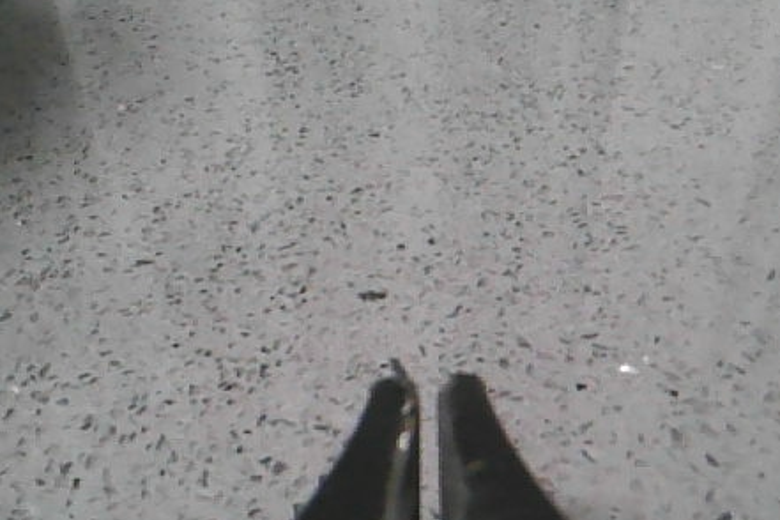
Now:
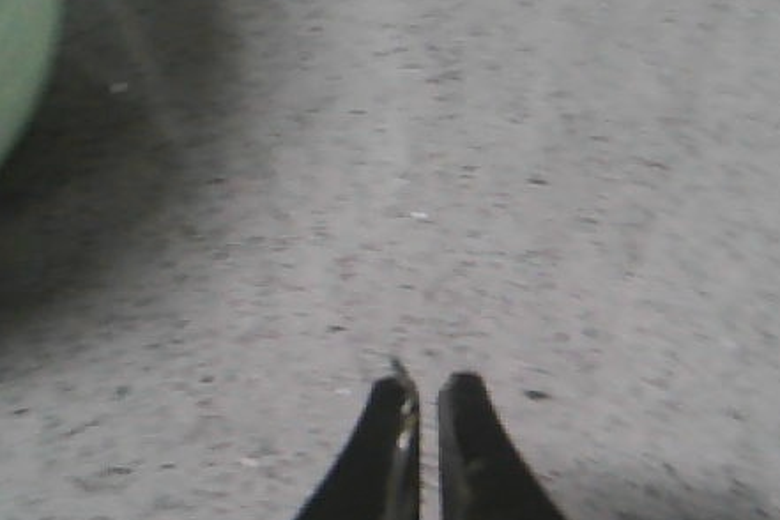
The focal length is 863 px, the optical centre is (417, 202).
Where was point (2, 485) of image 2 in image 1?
out of view
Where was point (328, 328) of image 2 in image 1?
[140, 264]
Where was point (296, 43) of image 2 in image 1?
[133, 57]
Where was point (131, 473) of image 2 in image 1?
out of view
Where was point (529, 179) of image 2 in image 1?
[374, 136]
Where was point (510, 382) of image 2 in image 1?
[351, 293]
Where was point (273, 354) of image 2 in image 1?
[70, 292]
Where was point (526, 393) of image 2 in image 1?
[369, 301]
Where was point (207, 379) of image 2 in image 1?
out of view
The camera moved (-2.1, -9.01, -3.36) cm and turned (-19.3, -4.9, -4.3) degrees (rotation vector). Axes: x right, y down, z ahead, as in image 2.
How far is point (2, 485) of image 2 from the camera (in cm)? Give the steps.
In image 1: out of view, so can't triangulate
Depth by eye ≈ 20.8 cm
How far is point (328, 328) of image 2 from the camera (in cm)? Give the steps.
In image 1: (140, 264)
Lens distortion: small
Corrected for the turn = (140, 264) rotated by (19.3, 4.9, 4.3) degrees = (219, -49)
Parallax in y = -49 - 328 = -377 px
Pixels from centre = -49 - 202 = -251 px
Depth = (focal length × move down - pixels from centre × move ahead) / parallax = (863 × (-9.01) - (-251) × (-3.36)) / (-377) = (-7775.63 - 843.36) / (-377) = -8618.99 / (-377) = 22.9 cm
